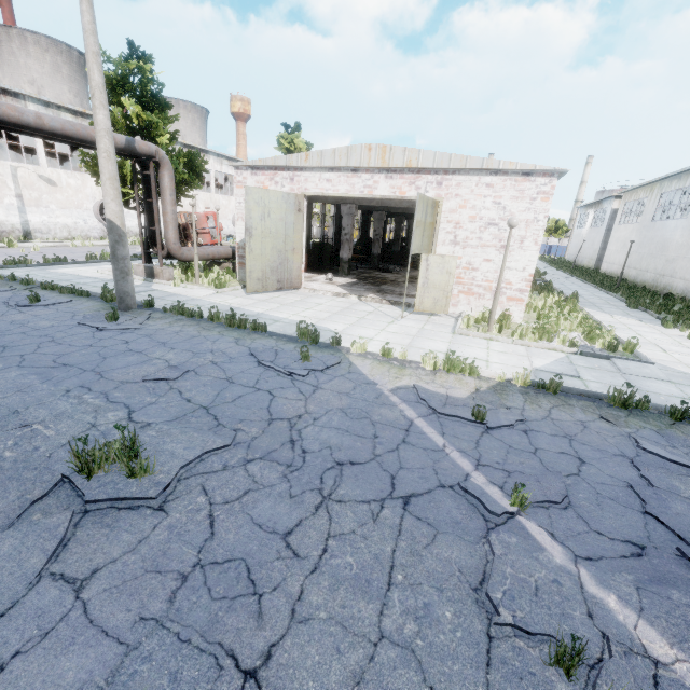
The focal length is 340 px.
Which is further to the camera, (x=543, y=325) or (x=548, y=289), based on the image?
(x=548, y=289)

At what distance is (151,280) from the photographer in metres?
14.7

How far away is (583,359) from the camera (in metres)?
9.14

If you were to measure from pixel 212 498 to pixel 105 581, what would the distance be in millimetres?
1087

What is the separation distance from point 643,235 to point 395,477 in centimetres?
3499

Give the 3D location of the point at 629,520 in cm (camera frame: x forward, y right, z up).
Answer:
(387, 319, -196)

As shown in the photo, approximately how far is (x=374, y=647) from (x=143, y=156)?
16464 mm

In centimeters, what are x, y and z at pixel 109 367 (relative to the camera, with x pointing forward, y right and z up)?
(660, -451, -42)

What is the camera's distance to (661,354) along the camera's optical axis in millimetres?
10148

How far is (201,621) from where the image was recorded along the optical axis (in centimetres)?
259

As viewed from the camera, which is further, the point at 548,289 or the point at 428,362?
the point at 548,289

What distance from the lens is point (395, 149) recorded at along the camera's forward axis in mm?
12289

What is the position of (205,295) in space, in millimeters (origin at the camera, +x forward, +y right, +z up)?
(12977, -5251, 1845)

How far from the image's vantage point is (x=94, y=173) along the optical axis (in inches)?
604

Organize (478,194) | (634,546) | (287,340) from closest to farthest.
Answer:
(634,546) → (287,340) → (478,194)

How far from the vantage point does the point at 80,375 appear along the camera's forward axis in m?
6.18

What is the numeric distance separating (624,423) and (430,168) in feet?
32.8

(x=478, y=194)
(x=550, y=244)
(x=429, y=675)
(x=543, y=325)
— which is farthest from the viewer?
(x=550, y=244)

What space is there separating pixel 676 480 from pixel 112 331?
1106 centimetres

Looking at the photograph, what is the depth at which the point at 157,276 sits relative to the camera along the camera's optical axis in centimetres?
1489

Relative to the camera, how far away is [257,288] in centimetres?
1377

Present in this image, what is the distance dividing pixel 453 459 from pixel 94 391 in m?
5.74

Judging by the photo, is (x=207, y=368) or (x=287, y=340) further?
(x=287, y=340)
